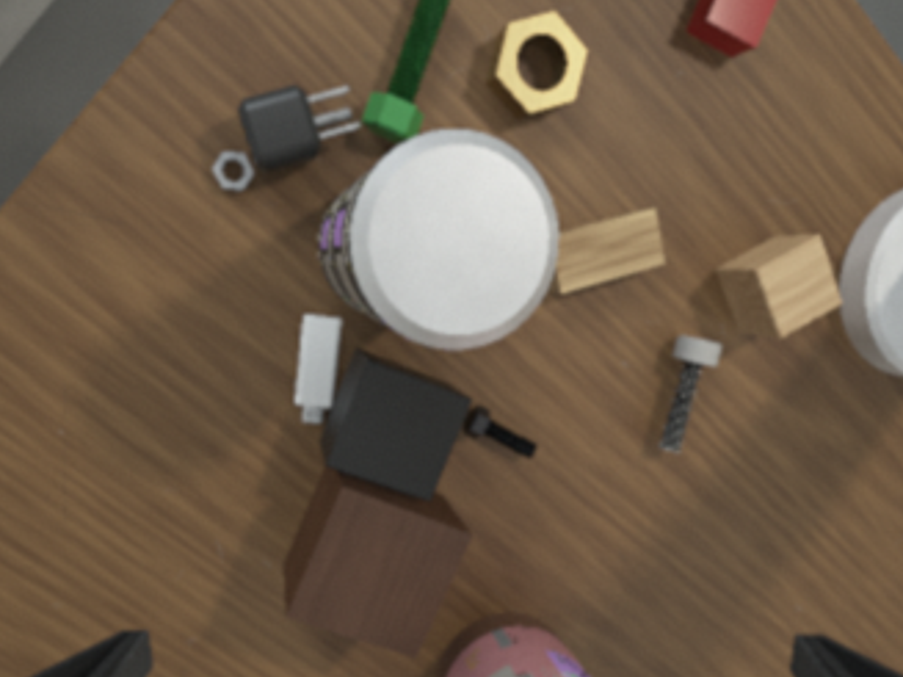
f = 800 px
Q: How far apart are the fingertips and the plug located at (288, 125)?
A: 0.220 m
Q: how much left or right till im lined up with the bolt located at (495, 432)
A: Right: 0.013 m
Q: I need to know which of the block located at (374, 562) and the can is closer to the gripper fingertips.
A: The can
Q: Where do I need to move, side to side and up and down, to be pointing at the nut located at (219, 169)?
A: Left: 0.093 m, up: 0.070 m
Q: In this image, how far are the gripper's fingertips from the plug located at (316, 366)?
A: 0.217 m
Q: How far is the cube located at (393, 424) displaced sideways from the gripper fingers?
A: Left: 0.027 m
